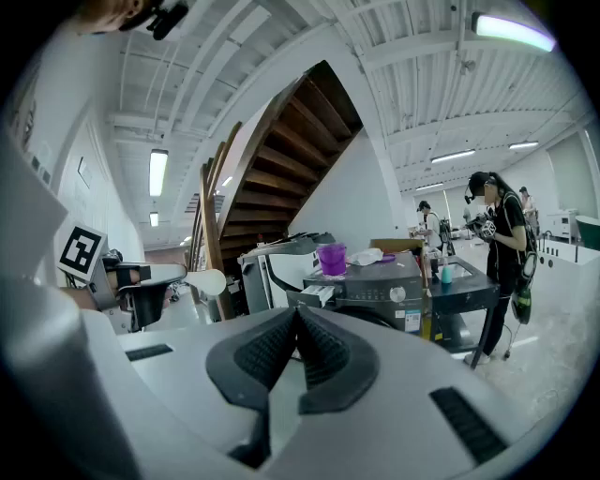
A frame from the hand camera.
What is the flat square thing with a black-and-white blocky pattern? A fiducial marker tag
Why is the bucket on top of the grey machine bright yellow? It's purple, not yellow.
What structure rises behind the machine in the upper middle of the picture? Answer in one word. Staircase
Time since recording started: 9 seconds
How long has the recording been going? It has been going for 9 seconds.
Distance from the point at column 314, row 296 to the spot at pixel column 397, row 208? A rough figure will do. Close to 2.11 m.
